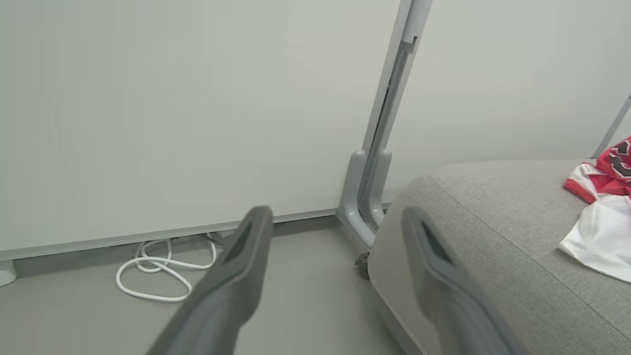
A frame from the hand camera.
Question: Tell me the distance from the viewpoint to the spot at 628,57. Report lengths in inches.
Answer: 41.1in from the camera.

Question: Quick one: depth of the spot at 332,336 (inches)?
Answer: About 25.0in.

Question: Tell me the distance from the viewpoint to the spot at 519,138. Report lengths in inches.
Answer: It's roughly 41.0in from the lens.

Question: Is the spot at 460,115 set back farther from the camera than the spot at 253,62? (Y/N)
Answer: Y

